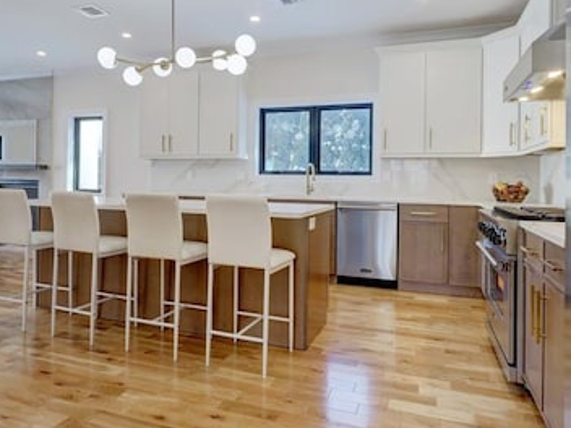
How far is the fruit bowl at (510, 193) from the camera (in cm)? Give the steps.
Edges: (491, 193), (529, 190)
Physical size ≈ 35.8 cm
Size in the image = √((529 − 491)² + (193 − 190)²) = 38 px
Focal length ≈ 450 px
Depth = focal length × physical size / size in the image = 450 × 35.8 / 38 = 423.9 cm
